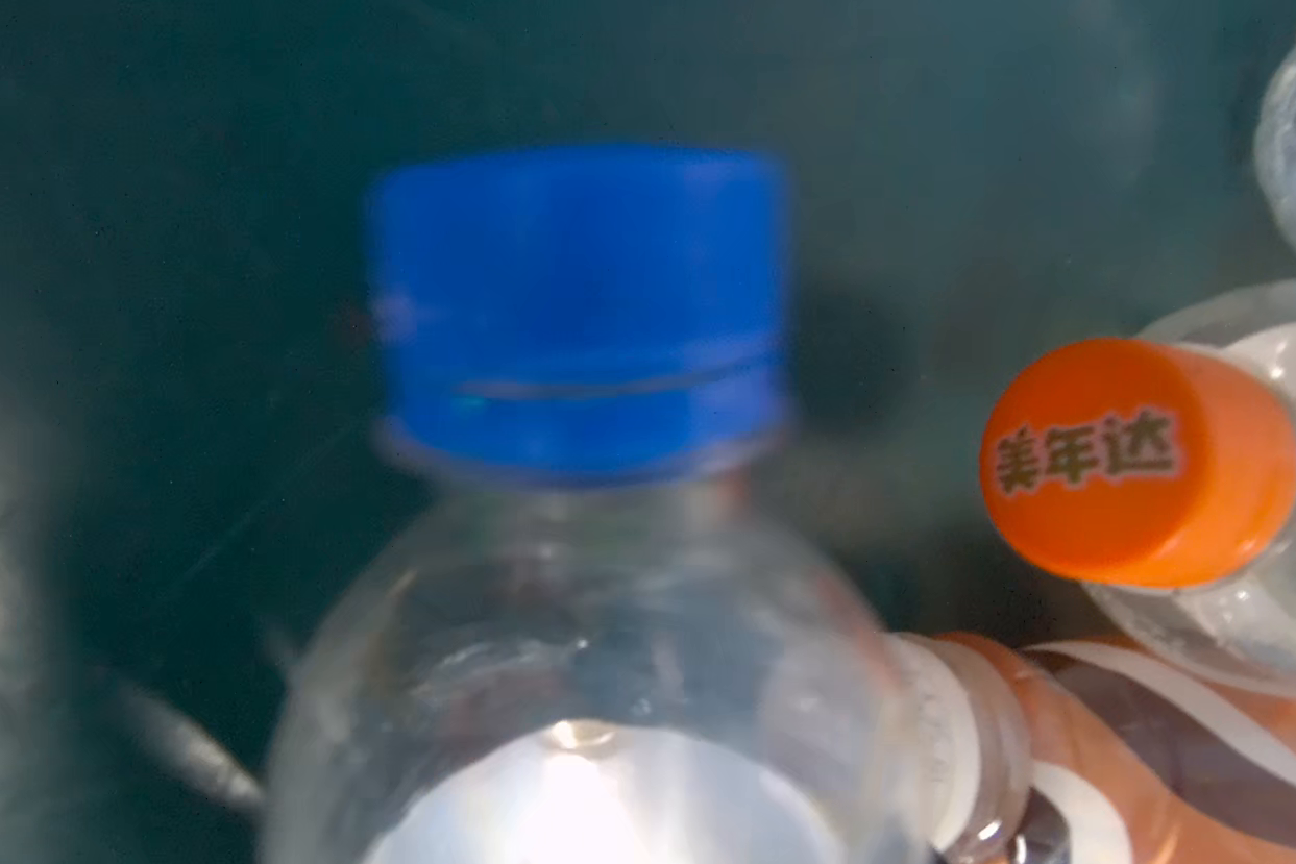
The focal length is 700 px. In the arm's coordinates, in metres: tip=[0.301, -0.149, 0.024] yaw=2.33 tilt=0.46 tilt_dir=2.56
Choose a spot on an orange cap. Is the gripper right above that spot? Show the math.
Orange cap: at (1142, 448)
Going straight down, the gripper lands at: (553, 763)
Gap right in the image ≈ 0.059 m
Gap up in the image ≈ 0.051 m
Image right, in the arm's axes = (cos(yaw), sin(yaw)) = (cos(2.33), sin(2.33)) = (-0.688, 0.725)
Image up, in the arm's axes = (-sin(yaw), cos(yaw)) = (-0.725, -0.688)
Move = gap right × image right + gap up × image up = 0.059 × (-0.688, 0.725) + 0.051 × (-0.725, -0.688) = (-0.078, 0.008) m
Target = tip + move = (0.301, -0.149) + (-0.078, 0.008) = (0.223, -0.141) m
Length of the move = √((-0.078)² + 0.008²) = 0.078 m
Lined up (within 0.02 m)? 0.078 ≥ 0.02, so no
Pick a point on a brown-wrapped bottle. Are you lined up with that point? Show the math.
Brown-wrapped bottle: at (1280, 830)
Going straight down, the gripper lands at: (553, 763)
Gap right in the image ≈ 0.104 m
Gap up in the image ≈ -0.011 m
Image right, in the arm's axes = (cos(yaw), sin(yaw)) = (cos(2.33), sin(2.33)) = (-0.688, 0.725)
Image up, in the arm's axes = (-sin(yaw), cos(yaw)) = (-0.725, -0.688)
Move = gap right × image right + gap up × image up = 0.104 × (-0.688, 0.725) + (-0.011) × (-0.725, -0.688) = (-0.064, 0.083) m
Target = tip + move = (0.301, -0.149) + (-0.064, 0.083) = (0.237, -0.066) m
Length of the move = √((-0.064)² + 0.083²) = 0.105 m
Lined up (within 0.02 m)? 0.105 ≥ 0.02, so no
